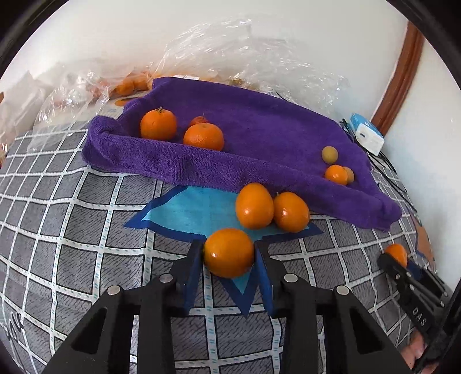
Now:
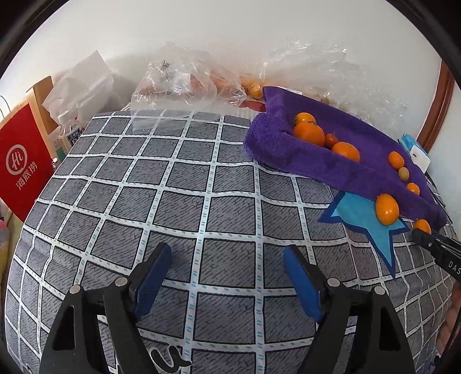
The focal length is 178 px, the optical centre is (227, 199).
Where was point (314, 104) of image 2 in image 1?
[207, 87]
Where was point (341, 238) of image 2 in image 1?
[140, 248]
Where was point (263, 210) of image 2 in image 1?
[73, 213]
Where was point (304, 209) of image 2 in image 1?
[114, 211]
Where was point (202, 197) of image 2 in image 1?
[46, 205]
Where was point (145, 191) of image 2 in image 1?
[22, 203]
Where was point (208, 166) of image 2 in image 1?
[59, 176]
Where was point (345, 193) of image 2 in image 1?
[187, 187]
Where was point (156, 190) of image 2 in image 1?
[26, 202]
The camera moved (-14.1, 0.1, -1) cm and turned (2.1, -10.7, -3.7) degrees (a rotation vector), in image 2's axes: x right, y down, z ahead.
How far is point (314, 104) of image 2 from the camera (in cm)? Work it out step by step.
Match in image 1: (207, 87)
Lens distortion: too large to triangulate
Estimated depth ≈ 27.6 cm
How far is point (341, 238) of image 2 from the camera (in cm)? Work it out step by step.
Match in image 1: (140, 248)
Lens distortion: too large to triangulate
Estimated depth ≈ 13.0 cm
